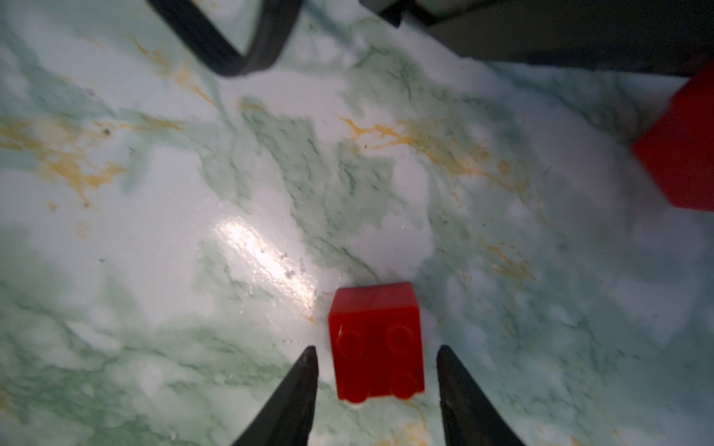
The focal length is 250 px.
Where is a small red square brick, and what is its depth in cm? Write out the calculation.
Position in the image: (375, 329)
Opposite edges: (332, 347), (420, 339)
Apparent size = √((420 - 332)² + (347 - 339)²) = 88 px
True size ≈ 3.0 cm
Depth = focal length × true size / apparent size = 250 × 3.0 / 88 = 8.5 cm
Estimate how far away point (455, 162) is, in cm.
9.7
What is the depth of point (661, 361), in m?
0.110
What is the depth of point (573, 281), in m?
0.104
